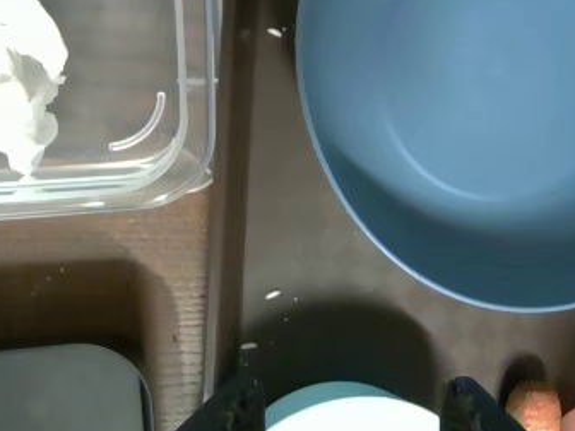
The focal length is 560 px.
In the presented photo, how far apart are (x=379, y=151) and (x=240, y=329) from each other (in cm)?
10.1

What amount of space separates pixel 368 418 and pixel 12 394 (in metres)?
0.147

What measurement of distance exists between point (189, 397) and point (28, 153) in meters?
0.127

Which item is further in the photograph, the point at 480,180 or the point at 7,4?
the point at 480,180

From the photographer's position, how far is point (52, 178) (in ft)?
0.772

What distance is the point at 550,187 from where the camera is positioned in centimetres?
25.9

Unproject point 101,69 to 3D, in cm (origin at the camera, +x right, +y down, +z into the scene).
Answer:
(-7.4, -5.9, 23.4)

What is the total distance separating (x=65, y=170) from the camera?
0.236 m

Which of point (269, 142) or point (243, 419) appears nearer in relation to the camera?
point (243, 419)

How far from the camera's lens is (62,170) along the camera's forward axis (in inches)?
9.28

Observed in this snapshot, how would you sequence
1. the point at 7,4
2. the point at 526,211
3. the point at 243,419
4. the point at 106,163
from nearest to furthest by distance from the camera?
1. the point at 243,419
2. the point at 7,4
3. the point at 106,163
4. the point at 526,211

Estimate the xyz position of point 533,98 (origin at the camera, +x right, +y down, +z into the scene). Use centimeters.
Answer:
(11.8, -5.7, 25.6)

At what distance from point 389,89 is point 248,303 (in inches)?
4.51

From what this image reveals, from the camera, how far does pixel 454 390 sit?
0.086 metres

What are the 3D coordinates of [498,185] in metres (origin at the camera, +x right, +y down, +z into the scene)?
(0.102, -0.014, 0.258)

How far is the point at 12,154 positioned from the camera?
0.612 ft

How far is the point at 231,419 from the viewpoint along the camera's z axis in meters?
0.078

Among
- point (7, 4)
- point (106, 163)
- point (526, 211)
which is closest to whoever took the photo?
point (7, 4)

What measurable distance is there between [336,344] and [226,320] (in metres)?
0.051

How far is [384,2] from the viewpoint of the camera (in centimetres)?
24.4

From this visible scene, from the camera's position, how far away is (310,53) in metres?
0.212

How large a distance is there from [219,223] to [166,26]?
85 millimetres

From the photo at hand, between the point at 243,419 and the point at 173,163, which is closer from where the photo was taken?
the point at 243,419
